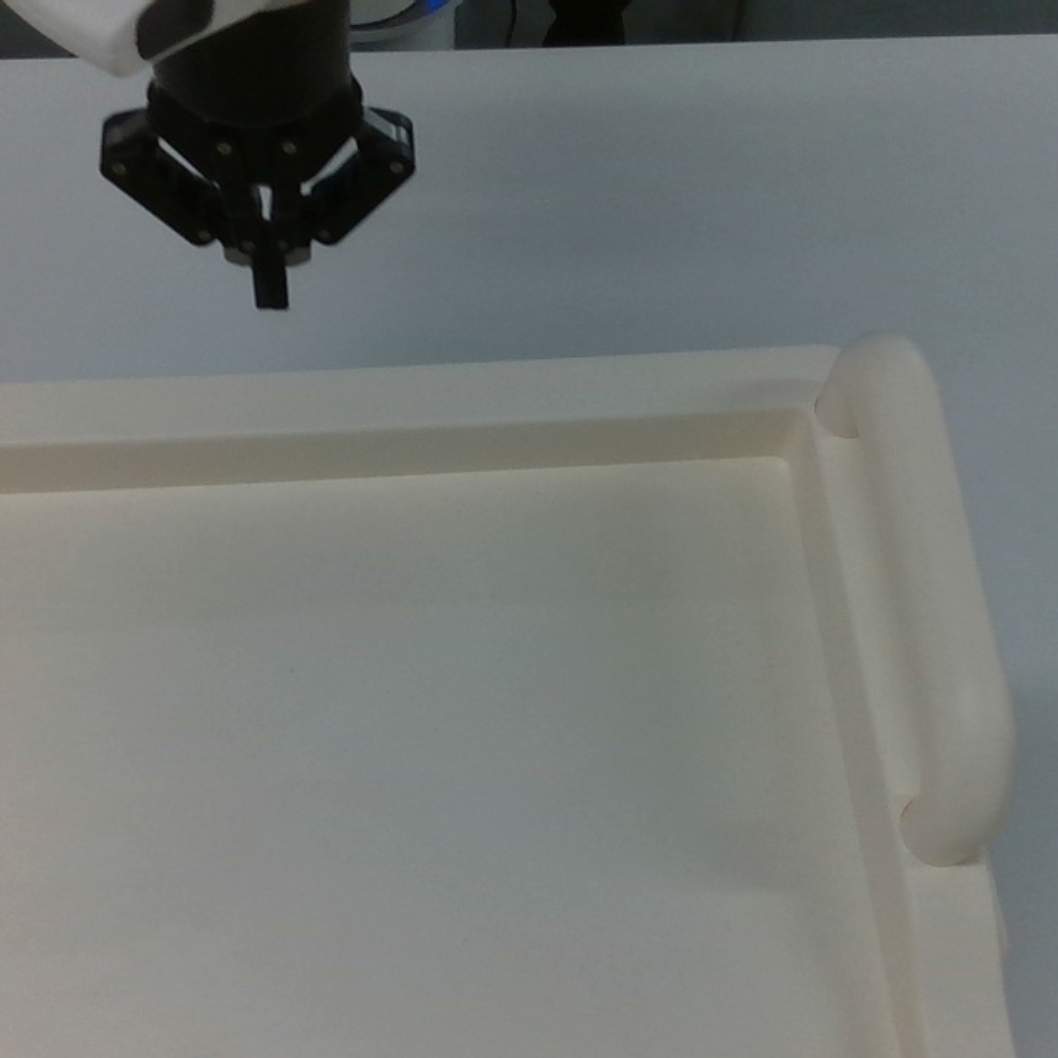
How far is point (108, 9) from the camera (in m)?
0.454
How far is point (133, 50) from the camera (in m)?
0.471
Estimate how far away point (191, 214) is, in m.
0.613
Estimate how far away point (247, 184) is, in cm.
60.4
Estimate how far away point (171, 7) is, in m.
0.471
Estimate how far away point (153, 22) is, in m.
0.469
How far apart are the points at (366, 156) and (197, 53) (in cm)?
9.7
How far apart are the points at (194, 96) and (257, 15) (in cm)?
4.2
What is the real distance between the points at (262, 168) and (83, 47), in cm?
13.7
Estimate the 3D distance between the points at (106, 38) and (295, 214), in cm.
15.6
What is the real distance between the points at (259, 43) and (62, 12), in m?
0.079
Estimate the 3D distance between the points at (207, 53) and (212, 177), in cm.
7.7
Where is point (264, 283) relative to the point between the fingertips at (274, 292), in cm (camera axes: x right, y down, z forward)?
-0.2, 0.1, -2.0
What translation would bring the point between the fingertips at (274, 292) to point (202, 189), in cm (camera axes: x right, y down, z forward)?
-2.4, -3.4, -4.5
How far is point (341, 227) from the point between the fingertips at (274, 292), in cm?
6.3
